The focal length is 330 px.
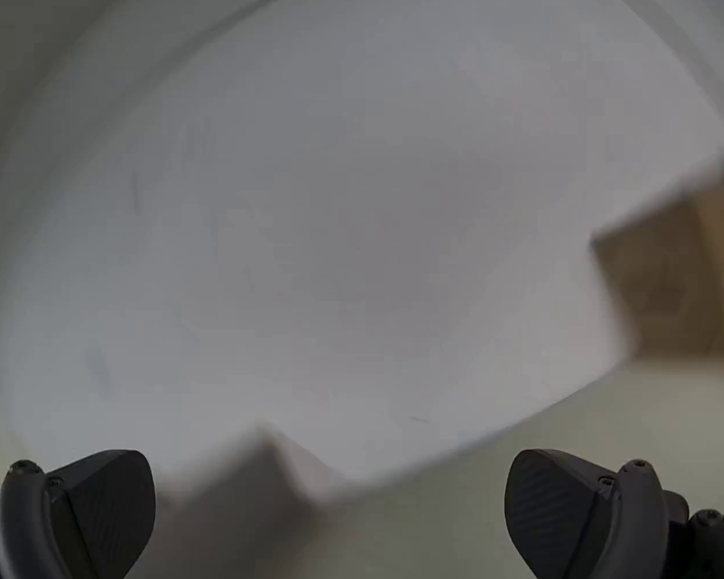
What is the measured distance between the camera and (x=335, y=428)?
1.257 m

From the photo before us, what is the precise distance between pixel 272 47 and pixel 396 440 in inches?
85.57

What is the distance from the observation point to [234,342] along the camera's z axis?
1415 millimetres

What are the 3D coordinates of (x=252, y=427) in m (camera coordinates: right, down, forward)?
(-0.491, 0.630, 1.345)

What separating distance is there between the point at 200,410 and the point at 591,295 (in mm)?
1813

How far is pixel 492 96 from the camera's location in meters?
1.234

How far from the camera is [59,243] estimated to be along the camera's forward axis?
6.518 feet

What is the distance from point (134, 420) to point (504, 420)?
1.981 meters

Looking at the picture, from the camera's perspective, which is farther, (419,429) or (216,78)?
(216,78)

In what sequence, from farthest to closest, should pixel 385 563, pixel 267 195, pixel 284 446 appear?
pixel 267 195
pixel 284 446
pixel 385 563

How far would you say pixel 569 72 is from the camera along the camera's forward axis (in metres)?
1.145

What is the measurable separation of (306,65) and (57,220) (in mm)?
2578

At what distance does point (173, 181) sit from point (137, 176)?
40.4 centimetres

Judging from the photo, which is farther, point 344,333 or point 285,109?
point 285,109

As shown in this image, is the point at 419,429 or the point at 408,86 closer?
the point at 419,429

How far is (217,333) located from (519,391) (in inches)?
52.47

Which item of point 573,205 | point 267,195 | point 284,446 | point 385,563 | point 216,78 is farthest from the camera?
point 216,78

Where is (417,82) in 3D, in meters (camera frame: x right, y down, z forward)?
(0.274, -0.961, 1.325)

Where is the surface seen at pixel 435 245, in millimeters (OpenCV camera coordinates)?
(283, -167, 1238)

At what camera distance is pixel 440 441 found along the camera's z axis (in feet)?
3.760

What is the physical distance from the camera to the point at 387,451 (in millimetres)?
1195

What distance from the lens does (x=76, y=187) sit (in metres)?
2.000

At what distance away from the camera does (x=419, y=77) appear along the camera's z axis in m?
1.325
